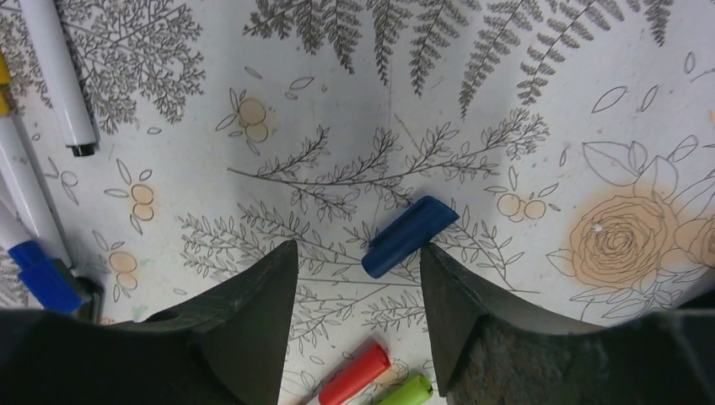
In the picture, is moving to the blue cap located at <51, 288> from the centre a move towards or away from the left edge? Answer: Towards.
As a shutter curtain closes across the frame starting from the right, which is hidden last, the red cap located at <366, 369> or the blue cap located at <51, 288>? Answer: The blue cap.
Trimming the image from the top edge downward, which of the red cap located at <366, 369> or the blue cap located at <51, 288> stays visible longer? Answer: The red cap.
